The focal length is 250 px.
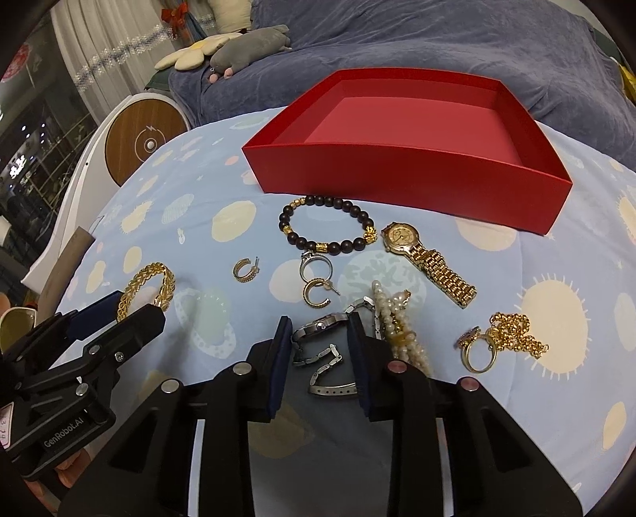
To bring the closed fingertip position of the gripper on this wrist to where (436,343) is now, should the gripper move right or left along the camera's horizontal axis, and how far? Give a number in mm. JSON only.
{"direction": "right", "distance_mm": 59}

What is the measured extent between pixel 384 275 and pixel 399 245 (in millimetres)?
22

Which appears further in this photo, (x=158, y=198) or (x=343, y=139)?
(x=158, y=198)

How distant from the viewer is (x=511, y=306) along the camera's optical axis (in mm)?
106

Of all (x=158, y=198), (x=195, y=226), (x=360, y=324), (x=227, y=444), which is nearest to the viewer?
(x=227, y=444)

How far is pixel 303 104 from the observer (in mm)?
236

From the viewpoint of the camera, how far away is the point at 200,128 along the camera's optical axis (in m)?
0.434

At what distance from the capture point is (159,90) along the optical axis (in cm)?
83.5

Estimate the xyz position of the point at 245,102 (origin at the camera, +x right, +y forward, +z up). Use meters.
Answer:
(-0.295, 0.816, 0.632)

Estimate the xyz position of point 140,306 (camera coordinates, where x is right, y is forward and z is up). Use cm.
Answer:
(-15.9, 17.3, -4.2)

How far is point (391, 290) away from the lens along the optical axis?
0.133 m

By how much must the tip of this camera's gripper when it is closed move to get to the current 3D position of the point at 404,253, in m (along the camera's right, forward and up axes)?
(0.051, 0.012, 0.040)

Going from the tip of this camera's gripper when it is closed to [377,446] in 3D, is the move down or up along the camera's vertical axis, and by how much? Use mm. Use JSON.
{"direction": "down", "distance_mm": 51}

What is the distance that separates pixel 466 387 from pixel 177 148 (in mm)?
533

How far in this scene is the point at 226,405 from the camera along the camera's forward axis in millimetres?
60

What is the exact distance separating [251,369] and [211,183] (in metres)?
0.238

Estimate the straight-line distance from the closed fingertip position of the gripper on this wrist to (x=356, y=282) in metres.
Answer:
0.033

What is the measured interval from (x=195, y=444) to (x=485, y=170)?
233 mm

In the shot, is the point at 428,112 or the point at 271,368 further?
the point at 428,112

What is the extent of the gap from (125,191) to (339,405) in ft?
1.706

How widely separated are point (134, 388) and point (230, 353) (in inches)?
3.80

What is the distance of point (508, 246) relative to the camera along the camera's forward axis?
0.413ft

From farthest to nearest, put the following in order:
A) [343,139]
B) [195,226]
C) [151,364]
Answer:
[343,139] → [195,226] → [151,364]

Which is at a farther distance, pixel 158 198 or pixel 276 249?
pixel 158 198

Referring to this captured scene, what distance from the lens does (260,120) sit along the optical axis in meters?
0.341

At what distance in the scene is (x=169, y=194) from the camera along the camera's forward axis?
0.275 metres

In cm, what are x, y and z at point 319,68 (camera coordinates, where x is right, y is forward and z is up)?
(0.6, 64.6, 64.3)
